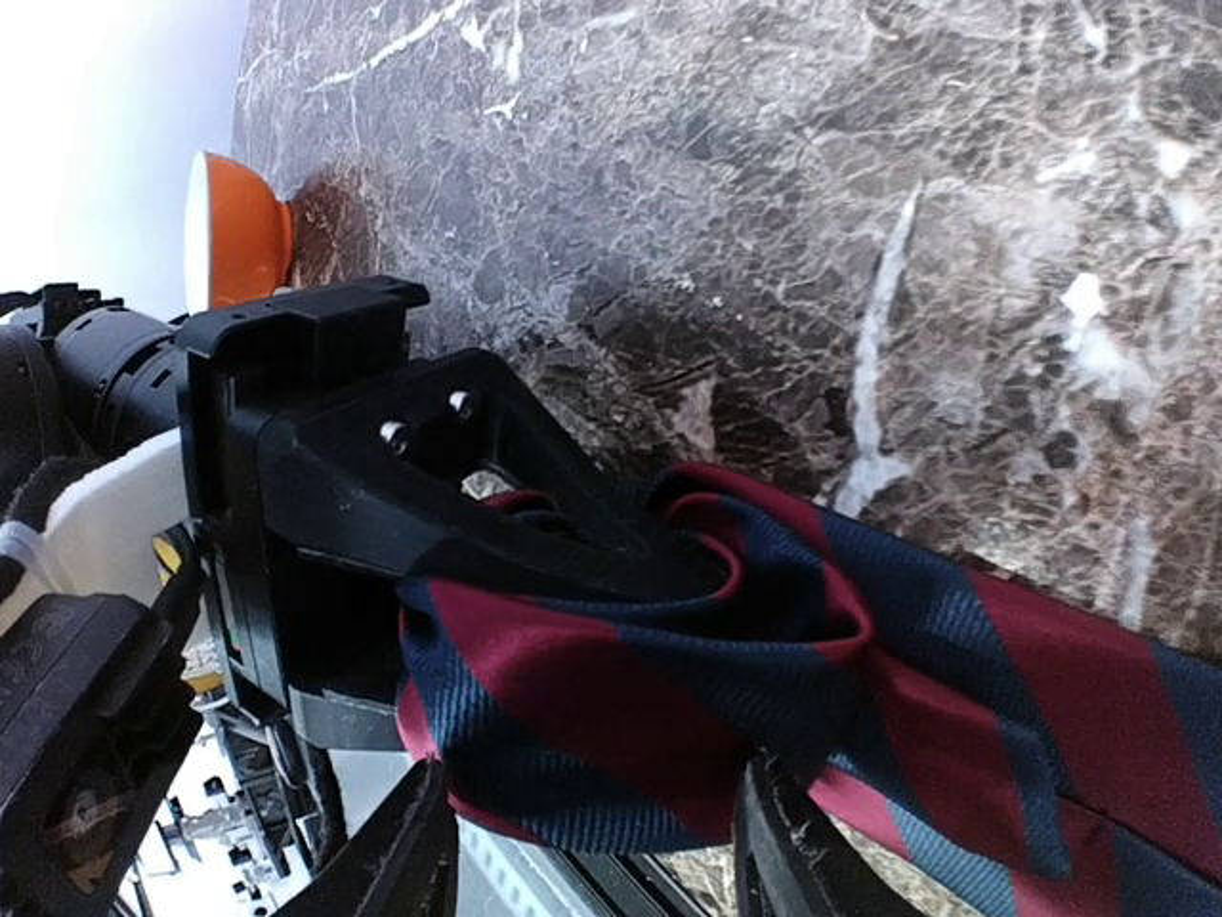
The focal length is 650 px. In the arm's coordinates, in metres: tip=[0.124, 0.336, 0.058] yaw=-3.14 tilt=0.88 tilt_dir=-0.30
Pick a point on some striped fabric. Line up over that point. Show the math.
Striped fabric: at (1012, 740)
Going straight down, the gripper lands at: (595, 791)
Offset right in the image ≈ 0.050 m
Offset up in the image ≈ 0.012 m
Image right, in the arm's axes = (cos(yaw), sin(yaw)) = (cos(-3.14), sin(-3.14)) = (-1.000, -0.002)
Image up, in the arm's axes = (-sin(yaw), cos(yaw)) = (0.002, -1.000)
Move = offset right × image right + offset up × image up = 0.050 × (-1.000, -0.002) + 0.012 × (0.002, -1.000) = (-0.050, -0.012) m
Target = tip + move = (0.124, 0.336) + (-0.050, -0.012) = (0.074, 0.324) m
Length of the move = √((-0.050)² + (-0.012)²) = 0.051 m
Lined up before moving (within 0.02 m)? 0.051 ≥ 0.02, so no
